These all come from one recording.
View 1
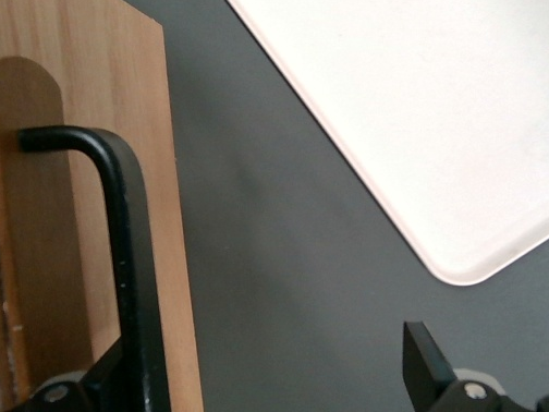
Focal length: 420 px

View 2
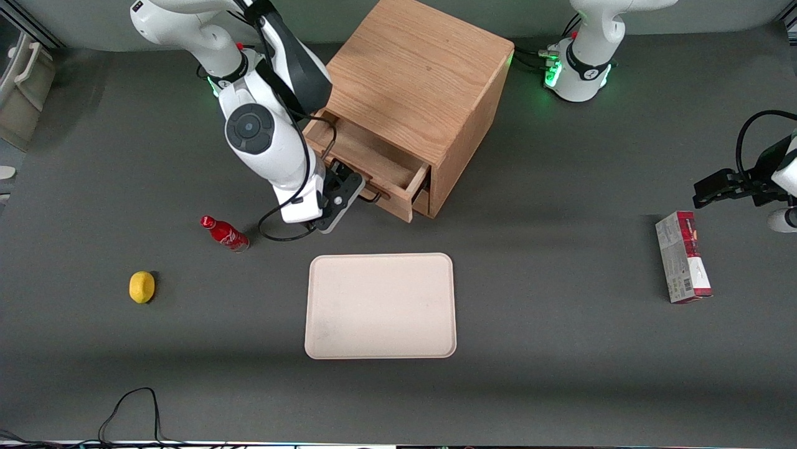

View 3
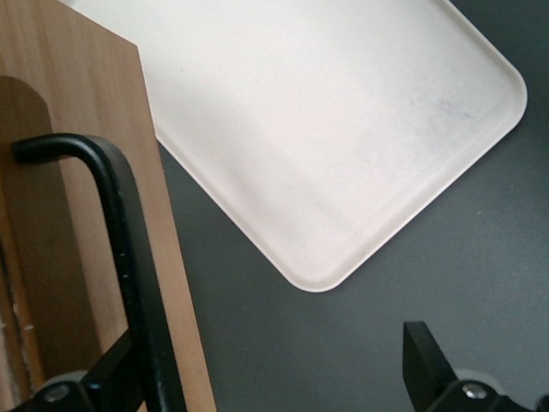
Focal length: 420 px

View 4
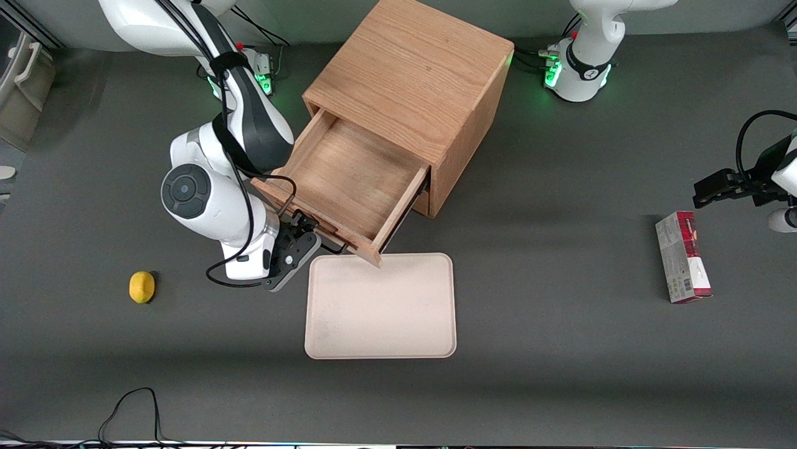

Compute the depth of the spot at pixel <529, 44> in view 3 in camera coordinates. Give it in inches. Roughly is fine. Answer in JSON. {"value_in": 13}
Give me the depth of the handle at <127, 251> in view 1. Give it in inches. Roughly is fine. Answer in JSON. {"value_in": 5}
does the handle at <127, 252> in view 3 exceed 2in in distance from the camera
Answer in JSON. {"value": true}
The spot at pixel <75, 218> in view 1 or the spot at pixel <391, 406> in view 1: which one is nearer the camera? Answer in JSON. {"value": "spot at pixel <75, 218> in view 1"}
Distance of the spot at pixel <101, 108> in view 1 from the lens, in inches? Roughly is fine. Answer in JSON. {"value_in": 8}
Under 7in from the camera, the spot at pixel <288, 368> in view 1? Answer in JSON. {"value": false}
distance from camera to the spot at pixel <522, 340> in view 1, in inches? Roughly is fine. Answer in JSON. {"value_in": 15}
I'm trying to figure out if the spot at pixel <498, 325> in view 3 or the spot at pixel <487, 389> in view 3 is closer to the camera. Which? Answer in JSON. {"value": "spot at pixel <487, 389> in view 3"}
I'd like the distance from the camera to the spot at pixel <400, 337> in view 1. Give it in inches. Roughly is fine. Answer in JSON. {"value_in": 15}
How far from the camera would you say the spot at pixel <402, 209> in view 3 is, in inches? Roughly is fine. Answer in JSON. {"value_in": 15}
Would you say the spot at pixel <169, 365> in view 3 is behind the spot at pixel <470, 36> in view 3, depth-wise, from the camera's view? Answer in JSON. {"value": false}
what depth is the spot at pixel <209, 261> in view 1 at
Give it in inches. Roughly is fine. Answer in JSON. {"value_in": 17}
